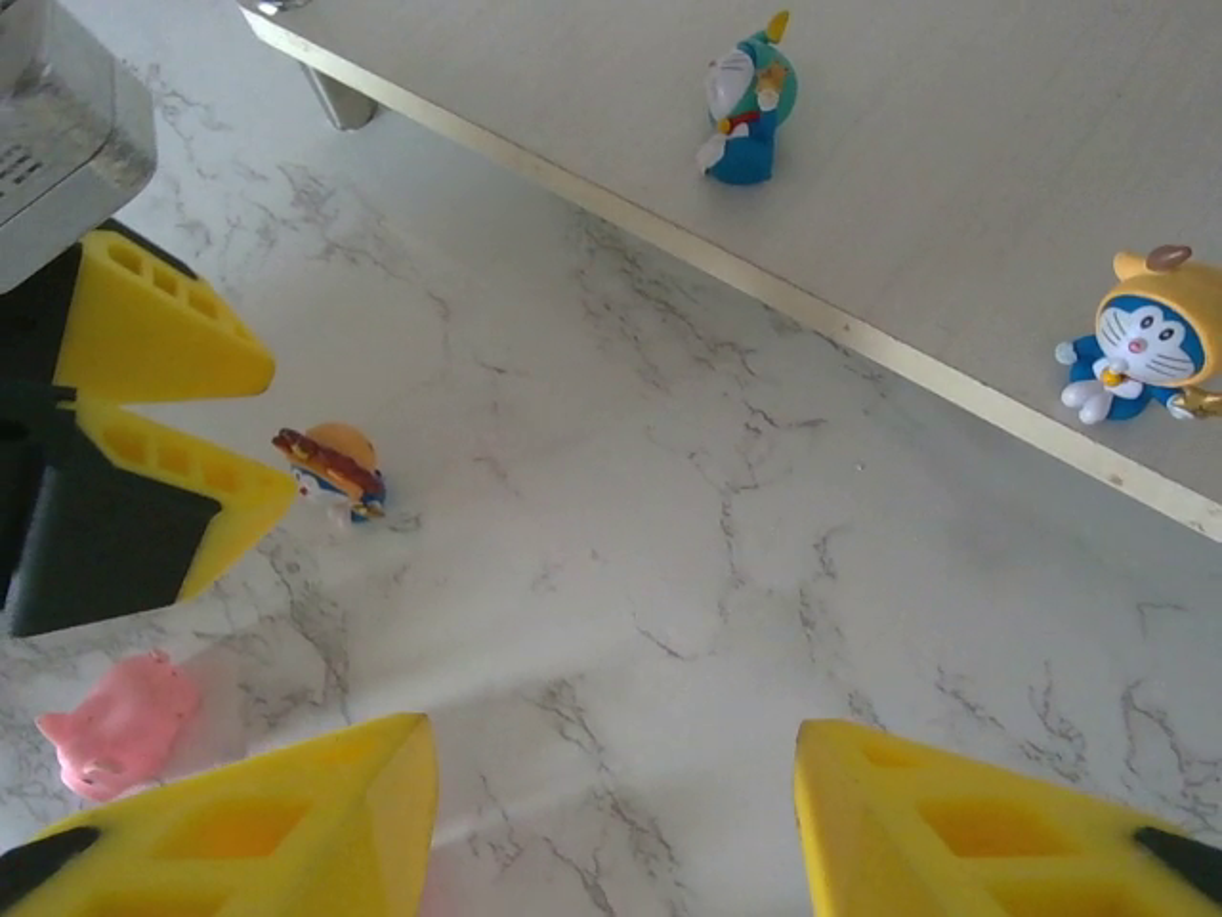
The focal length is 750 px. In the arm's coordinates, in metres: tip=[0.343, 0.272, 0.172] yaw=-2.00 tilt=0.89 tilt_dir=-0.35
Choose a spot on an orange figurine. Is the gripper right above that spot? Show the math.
Orange figurine: pixel (1146, 344)
Where the gripper would land: (665, 801)
Gap right in the picture ≈ 0.116 m
Gap up in the picture ≈ 0.092 m
Picture right, in the arm's axes = (cos(yaw), sin(yaw)) = (cos(-2.00), sin(-2.00)) = (-0.416, -0.909)
Picture up, in the arm's axes = (-sin(yaw), cos(yaw)) = (0.909, -0.416)
Move = gap right * picture right + gap up * picture up = 0.116 * (-0.416, -0.909) + 0.092 * (0.909, -0.416) = (0.035, -0.144) m
Goal = tip + move = (0.343, 0.272) + (0.035, -0.144) = (0.378, 0.128) m
Length of the move = sqrt(0.035^2 + (-0.144)^2) = 0.148 m
Lined up (within 0.02 m)? 0.148 >= 0.02, so no
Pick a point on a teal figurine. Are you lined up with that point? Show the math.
Teal figurine: pixel (747, 121)
Where the gripper would land: (665, 801)
Gap right in the picture ≈ 0.033 m
Gap up in the picture ≈ 0.187 m
Picture right, in the arm's axes = (cos(yaw), sin(yaw)) = (cos(-2.00), sin(-2.00)) = (-0.416, -0.909)
Picture up, in the arm's axes = (-sin(yaw), cos(yaw)) = (0.909, -0.416)
Move = gap right * picture right + gap up * picture up = 0.033 * (-0.416, -0.909) + 0.187 * (0.909, -0.416) = (0.156, -0.108) m
Goal = tip + move = (0.343, 0.272) + (0.156, -0.108) = (0.499, 0.164) m
Length of the move = sqrt(0.156^2 + (-0.108)^2) = 0.190 m
Lined up (within 0.02 m)? 0.190 >= 0.02, so no
